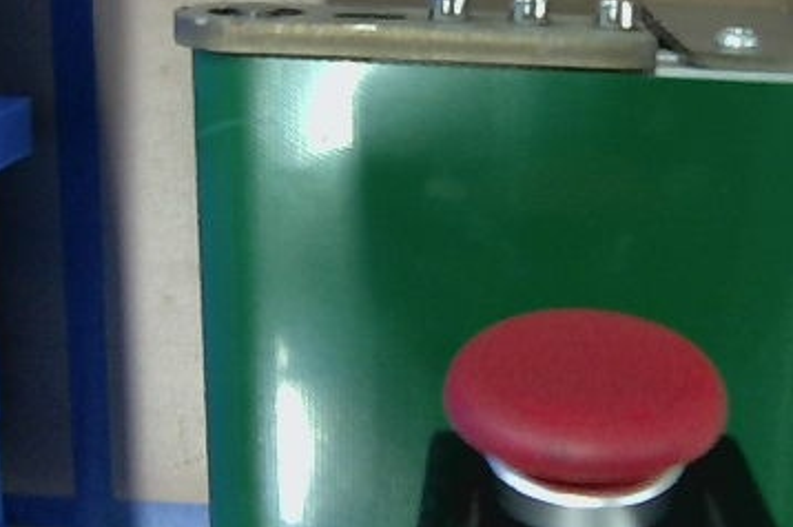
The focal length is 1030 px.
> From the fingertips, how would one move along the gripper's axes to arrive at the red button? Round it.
0 centimetres to the left, 2 centimetres up, 2 centimetres back
